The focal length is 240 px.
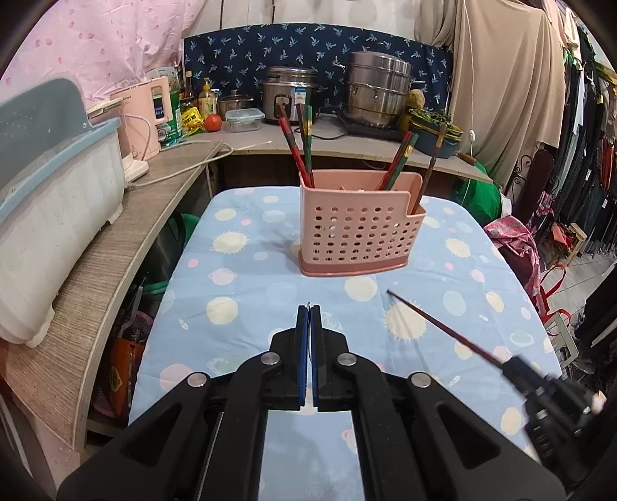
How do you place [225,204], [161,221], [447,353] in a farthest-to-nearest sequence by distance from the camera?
[225,204]
[161,221]
[447,353]

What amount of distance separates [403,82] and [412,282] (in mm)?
823

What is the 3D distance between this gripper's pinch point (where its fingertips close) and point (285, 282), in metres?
0.223

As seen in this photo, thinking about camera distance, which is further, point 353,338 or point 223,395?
point 353,338

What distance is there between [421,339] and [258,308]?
0.230 m

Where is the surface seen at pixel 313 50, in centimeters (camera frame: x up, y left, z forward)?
(99.2, -2.2, 86.7)

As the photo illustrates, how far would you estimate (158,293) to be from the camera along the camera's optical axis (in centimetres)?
51.2

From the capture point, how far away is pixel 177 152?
0.584m

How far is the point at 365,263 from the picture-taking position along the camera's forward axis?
1.180 ft

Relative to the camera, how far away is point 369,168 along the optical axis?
827 mm

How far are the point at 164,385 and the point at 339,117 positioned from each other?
4.001ft

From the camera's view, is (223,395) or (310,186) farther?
(310,186)

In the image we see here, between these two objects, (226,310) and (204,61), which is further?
(204,61)

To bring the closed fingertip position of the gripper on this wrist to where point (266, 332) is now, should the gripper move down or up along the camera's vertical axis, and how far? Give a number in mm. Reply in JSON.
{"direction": "down", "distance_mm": 70}

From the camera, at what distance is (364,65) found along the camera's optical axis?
2.242 feet

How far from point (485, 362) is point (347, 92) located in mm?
1000

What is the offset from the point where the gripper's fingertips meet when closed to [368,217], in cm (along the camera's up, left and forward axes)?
(7.6, -7.7, 16.9)

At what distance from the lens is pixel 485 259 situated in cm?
41.0

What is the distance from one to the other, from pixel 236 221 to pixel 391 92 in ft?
2.534

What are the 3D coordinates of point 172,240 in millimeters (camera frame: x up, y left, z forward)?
(28, 403, 617)

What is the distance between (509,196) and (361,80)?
118.7 centimetres

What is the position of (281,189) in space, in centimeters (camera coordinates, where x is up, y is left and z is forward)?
(14.7, 6.7, 56.3)

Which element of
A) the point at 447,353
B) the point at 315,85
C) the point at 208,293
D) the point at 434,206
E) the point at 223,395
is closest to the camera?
the point at 223,395

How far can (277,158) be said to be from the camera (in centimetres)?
80.7

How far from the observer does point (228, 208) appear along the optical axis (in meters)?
0.493

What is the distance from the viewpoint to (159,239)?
537 mm

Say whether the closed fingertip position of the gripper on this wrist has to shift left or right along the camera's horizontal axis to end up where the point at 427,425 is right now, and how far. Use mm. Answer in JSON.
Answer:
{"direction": "right", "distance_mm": 32}
